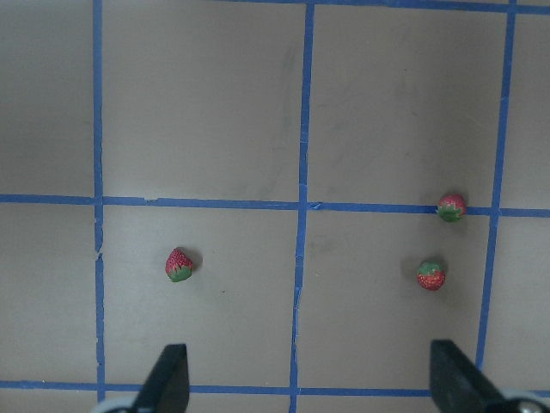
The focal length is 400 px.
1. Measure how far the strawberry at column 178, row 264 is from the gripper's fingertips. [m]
Approx. 0.321 m
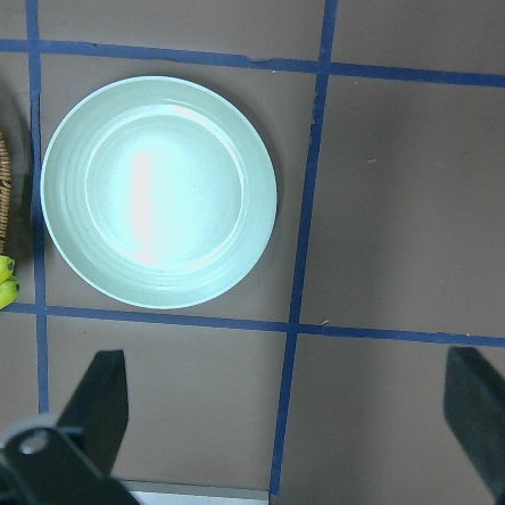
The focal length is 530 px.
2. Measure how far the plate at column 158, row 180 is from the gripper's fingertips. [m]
Approx. 0.321 m
